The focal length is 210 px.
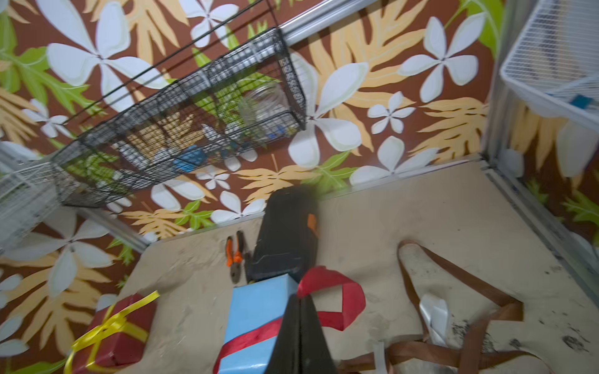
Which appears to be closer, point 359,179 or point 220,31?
point 220,31

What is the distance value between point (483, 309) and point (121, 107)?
793 mm

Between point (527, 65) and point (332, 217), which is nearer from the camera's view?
point (527, 65)

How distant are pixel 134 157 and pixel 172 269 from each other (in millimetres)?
344

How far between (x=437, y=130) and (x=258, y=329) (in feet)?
1.814

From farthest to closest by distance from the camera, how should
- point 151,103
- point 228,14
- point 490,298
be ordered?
point 151,103 → point 228,14 → point 490,298

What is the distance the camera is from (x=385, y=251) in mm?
440

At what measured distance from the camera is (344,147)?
542 mm

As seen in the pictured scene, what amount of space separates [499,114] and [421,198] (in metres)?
0.228

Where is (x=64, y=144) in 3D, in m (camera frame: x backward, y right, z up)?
(-0.565, -0.631, 0.104)

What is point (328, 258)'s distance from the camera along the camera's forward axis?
48.1 centimetres

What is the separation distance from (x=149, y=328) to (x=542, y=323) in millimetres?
796

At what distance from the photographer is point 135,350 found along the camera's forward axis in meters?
0.504

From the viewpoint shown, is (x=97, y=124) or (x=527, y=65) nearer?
(x=527, y=65)

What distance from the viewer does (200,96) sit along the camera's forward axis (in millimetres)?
452

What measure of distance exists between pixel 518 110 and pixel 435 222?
0.884 feet

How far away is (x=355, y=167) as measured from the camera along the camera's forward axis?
582 millimetres

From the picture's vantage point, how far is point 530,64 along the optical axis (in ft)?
0.698

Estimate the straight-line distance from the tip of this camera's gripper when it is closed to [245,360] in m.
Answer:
0.333

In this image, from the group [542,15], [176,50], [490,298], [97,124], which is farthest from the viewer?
[97,124]

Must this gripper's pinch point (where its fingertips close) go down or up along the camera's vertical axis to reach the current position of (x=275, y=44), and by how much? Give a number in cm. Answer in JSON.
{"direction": "up", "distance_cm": 28.2}

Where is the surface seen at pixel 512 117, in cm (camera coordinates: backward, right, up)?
(-44.3, 45.3, 13.5)

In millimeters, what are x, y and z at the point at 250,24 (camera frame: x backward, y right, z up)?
(-372, -84, 268)

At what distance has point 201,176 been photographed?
2.065 ft

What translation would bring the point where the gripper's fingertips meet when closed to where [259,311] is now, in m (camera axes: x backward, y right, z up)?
(-0.287, -0.071, -0.162)

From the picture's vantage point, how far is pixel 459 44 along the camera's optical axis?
0.389 meters

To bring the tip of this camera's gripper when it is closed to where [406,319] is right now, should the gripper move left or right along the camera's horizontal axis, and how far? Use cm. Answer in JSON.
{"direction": "right", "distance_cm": 18.0}
